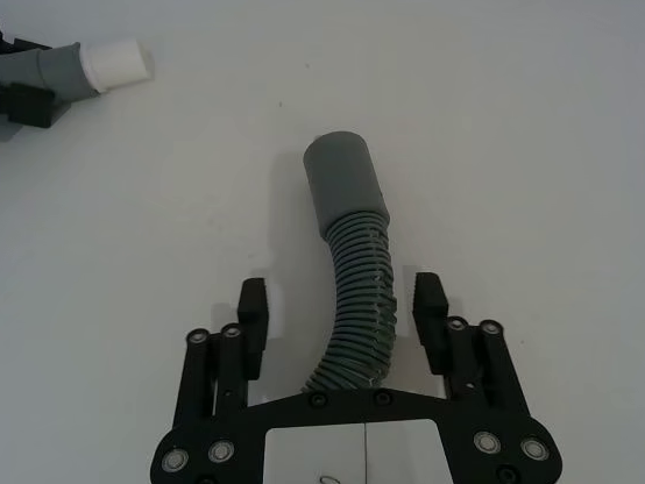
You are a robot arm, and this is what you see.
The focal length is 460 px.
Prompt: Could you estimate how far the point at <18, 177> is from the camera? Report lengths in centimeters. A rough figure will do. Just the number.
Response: 20

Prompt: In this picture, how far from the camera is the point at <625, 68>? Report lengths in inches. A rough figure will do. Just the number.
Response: 8

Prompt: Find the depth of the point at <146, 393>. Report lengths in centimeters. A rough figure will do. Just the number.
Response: 16

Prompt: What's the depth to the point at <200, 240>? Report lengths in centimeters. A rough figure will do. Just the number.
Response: 19

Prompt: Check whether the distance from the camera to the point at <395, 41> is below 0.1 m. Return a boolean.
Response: False

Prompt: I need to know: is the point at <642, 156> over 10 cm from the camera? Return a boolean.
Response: True

